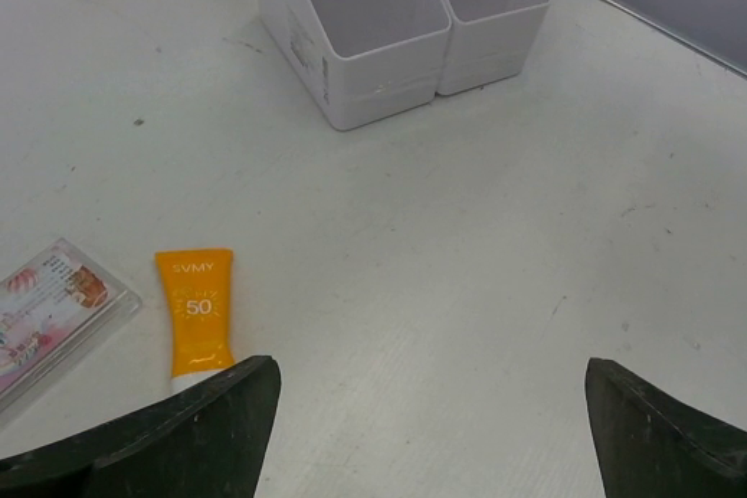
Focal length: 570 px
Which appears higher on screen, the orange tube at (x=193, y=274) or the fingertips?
The orange tube at (x=193, y=274).
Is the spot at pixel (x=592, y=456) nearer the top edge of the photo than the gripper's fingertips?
No.
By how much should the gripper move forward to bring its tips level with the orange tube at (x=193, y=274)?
About 15.1 cm.
